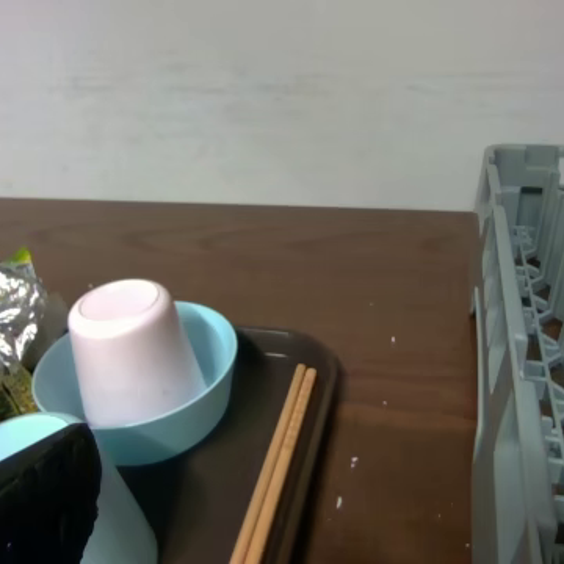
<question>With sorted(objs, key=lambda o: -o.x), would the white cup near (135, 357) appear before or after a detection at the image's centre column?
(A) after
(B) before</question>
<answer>A</answer>
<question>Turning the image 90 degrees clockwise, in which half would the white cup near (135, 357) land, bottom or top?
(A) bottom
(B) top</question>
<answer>B</answer>
